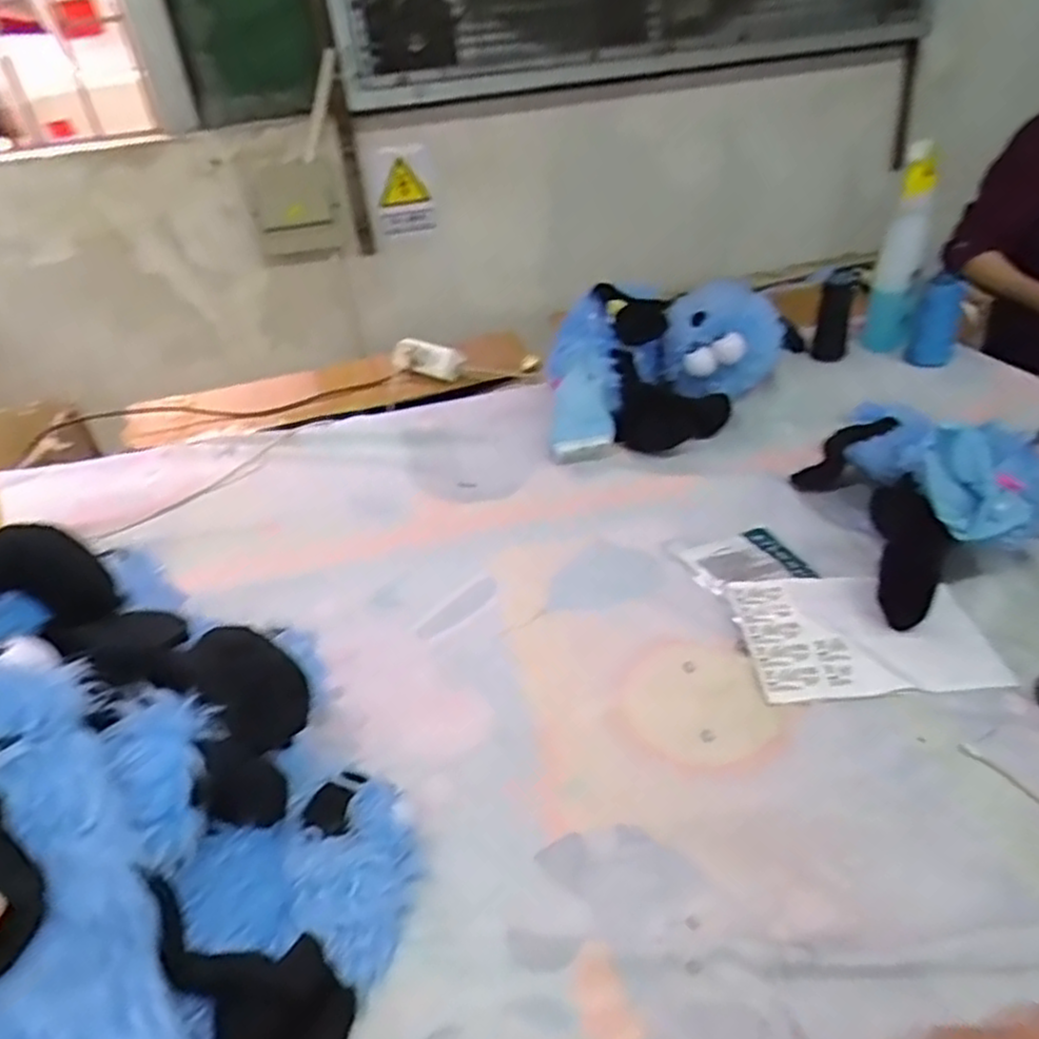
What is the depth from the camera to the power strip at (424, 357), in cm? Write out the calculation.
Edge pixels: (393, 350), (463, 368)
Real size across the view: about 12.4 cm
Apparent size = sqrt((463 - 393)^2 + (368 - 350)^2) = 72 px
Focal length: about 750 px
Distance = focal length * real size / apparent size = 750 * 12.4 / 72 = 129.2 cm
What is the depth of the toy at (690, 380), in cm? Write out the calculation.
Edge pixels: (549, 351), (801, 350)
Real size across the view: about 29.3 cm
Apparent size = sqrt((801 - 549)^2 + (351 - 350)^2) = 252 px
Distance = focal length * real size / apparent size = 750 * 29.3 / 252 = 87.2 cm
